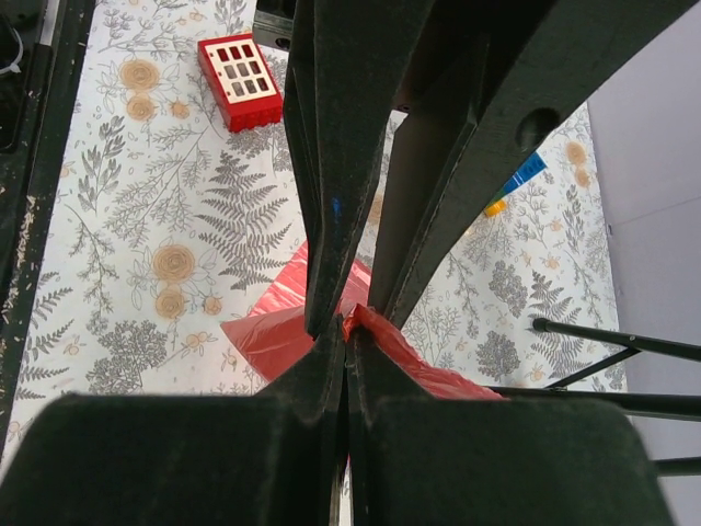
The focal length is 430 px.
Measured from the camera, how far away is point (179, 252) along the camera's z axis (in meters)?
0.434

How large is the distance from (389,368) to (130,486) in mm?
70

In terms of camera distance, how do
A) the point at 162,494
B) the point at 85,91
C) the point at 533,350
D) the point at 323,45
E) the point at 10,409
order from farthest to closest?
the point at 533,350 → the point at 85,91 → the point at 10,409 → the point at 323,45 → the point at 162,494

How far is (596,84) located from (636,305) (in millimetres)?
626

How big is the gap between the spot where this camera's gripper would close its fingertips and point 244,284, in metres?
0.318

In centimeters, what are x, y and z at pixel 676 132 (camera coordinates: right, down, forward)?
(42.8, -17.9, 56.0)

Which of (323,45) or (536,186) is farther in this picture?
(536,186)

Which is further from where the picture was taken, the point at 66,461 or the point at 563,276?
the point at 563,276

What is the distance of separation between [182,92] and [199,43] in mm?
56

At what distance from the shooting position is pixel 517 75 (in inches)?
3.12

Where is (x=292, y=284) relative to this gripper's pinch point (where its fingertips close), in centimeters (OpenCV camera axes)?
(-6.1, -0.1, 31.4)

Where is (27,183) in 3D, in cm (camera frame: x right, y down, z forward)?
(-31.2, -8.1, 41.1)

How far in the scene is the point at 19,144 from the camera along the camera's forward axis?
0.414 metres

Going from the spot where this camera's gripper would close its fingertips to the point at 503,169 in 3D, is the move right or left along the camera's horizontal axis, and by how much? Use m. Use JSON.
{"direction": "right", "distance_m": 0.036}

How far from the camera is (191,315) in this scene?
0.424 metres

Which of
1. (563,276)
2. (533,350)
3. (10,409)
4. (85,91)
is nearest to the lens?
(10,409)

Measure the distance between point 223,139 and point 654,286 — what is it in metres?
0.582

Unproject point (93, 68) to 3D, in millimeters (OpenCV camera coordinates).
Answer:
(-273, -211, 451)

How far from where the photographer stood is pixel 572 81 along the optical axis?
0.080 m

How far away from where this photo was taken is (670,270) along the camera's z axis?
1.817 feet

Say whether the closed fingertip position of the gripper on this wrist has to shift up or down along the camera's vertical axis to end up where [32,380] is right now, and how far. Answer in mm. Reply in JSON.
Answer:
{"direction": "down", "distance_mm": 79}

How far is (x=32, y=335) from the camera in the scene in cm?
37.7

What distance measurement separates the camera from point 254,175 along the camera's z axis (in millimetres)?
480

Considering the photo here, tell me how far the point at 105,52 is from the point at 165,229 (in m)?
0.210

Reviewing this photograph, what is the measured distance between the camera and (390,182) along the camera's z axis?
0.435ft

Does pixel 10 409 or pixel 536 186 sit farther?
pixel 536 186

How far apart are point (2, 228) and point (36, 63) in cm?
17.9
